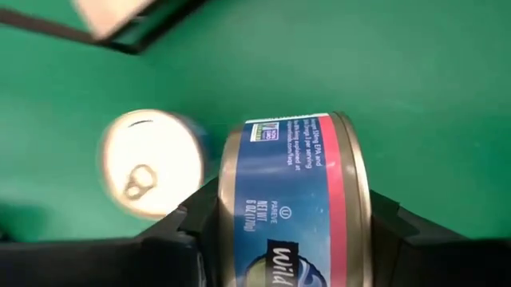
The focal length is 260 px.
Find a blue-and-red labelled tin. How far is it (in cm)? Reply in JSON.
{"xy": [293, 190], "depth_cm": 7.7}
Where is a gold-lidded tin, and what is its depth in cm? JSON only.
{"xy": [155, 152], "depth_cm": 19.2}
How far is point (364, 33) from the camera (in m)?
0.191
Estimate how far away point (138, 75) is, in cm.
23.6
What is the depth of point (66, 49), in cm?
25.0
